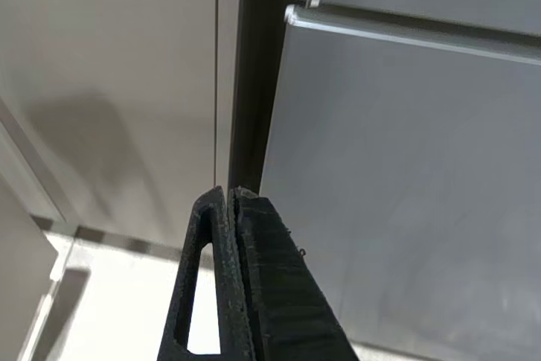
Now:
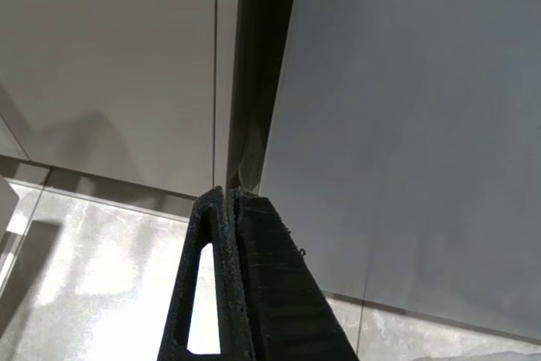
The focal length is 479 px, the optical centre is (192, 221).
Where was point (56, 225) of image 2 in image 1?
[85, 272]
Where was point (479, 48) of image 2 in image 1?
[372, 207]
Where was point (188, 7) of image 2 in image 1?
[196, 148]
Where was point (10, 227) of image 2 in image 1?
[50, 275]
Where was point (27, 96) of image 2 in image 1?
[72, 185]
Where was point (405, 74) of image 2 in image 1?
[332, 214]
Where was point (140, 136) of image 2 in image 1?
[157, 213]
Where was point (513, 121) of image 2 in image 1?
[404, 241]
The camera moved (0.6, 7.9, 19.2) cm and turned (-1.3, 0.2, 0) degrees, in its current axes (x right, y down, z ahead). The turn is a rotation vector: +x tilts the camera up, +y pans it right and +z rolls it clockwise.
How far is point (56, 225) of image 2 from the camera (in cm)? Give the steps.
Match in image 1: (85, 272)
Lens distortion: small
Corrected for the turn = (85, 272) rotated by (1.3, -0.2, 0) degrees = (83, 261)
Parallax in y = 261 - 225 = 36 px
Pixels from centre = 261 - 221 = 40 px
Depth = (focal length × move down - pixels from centre × move ahead) / parallax = (479 × 7.9 - 40 × 19.2) / 36 = (3784.1 - 768) / 36 = 3016.1 / 36 = 83.8 cm
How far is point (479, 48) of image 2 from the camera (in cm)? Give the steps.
Match in image 1: (372, 207)
Lens distortion: too large to triangulate
Estimated depth ≈ 28.3 cm
